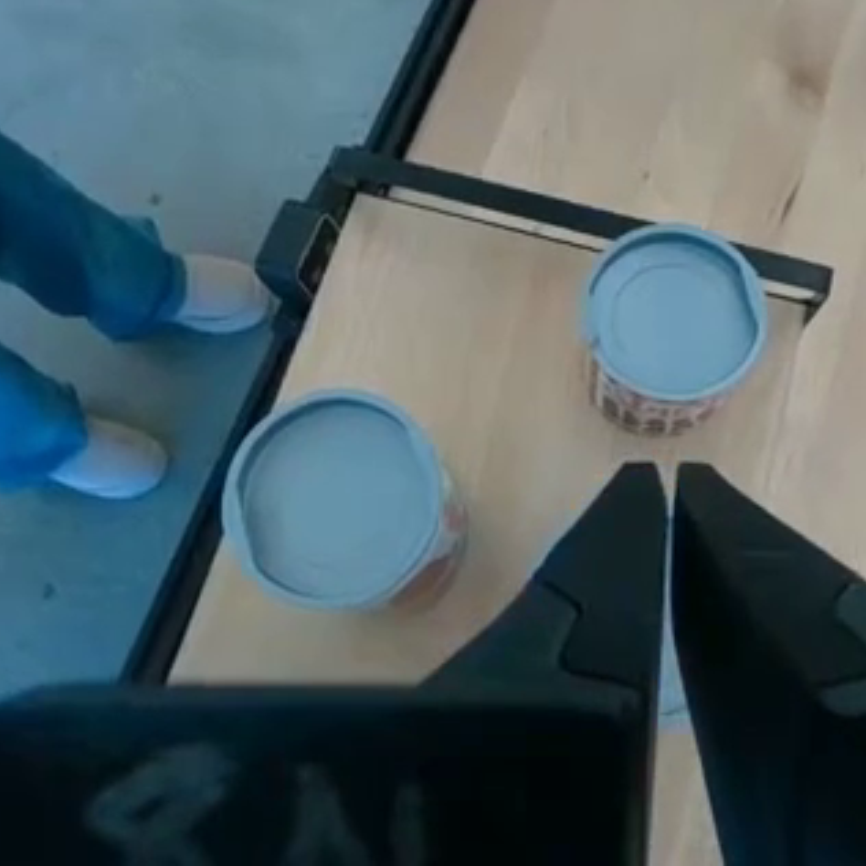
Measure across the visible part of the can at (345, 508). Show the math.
Real size ≈ 6.6 cm
Edges: (345, 390), (345, 609)
Size in the image = 609 - 390 = 219 px
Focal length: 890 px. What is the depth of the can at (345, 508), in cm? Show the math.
Distance from the camera = focal length × real size / size in the image = 890 × 6.6 / 219 = 26.8 cm
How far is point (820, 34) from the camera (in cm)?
58.0
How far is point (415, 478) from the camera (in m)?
0.270
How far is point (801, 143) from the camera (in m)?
0.556
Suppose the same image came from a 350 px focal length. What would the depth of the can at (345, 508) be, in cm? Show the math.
Distance from the camera = focal length × real size / size in the image = 350 × 6.6 / 219 = 10.5 cm
